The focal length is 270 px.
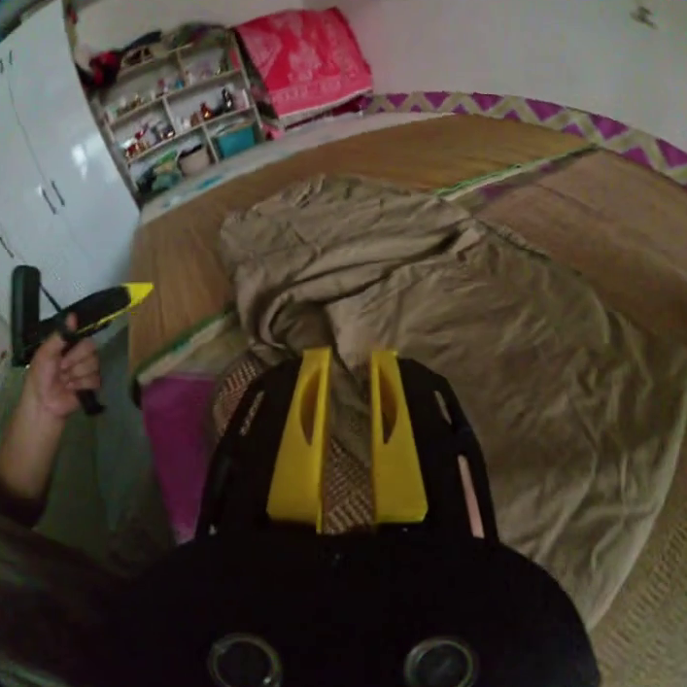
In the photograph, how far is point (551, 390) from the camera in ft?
0.746

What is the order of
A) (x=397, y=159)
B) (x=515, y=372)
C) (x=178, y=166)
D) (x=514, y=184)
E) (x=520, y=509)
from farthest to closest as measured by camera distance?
(x=178, y=166) → (x=397, y=159) → (x=514, y=184) → (x=515, y=372) → (x=520, y=509)

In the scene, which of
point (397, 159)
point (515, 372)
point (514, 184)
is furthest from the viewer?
point (397, 159)

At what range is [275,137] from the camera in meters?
2.149

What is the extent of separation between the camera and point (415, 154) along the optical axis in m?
0.863

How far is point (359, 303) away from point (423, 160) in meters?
0.783

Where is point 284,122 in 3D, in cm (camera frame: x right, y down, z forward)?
(-56.9, -208.3, 206.8)

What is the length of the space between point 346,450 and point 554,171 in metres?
1.060

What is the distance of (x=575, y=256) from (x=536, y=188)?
0.347m

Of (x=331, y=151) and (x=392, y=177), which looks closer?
(x=392, y=177)

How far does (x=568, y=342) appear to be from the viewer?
25.2cm

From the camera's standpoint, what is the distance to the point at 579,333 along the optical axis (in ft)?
0.833

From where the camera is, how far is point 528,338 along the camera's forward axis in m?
0.268

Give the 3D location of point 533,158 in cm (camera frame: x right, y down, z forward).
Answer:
(70.7, -69.7, 73.4)

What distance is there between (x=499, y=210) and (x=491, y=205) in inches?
1.12

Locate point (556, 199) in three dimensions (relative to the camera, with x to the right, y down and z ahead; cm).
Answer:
(54.1, -37.2, 51.4)

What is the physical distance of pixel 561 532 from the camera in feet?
0.487

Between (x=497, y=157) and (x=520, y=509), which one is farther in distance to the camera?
(x=497, y=157)

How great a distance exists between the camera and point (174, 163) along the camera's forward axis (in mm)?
2044

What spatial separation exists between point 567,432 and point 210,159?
3252mm

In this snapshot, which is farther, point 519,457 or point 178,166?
point 178,166

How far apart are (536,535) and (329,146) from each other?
1617 millimetres

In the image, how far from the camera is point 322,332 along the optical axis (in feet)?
1.108
